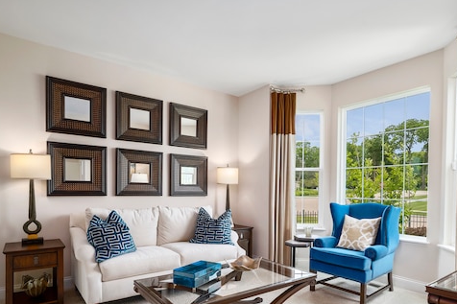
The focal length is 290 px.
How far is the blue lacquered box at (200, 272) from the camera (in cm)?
206.2
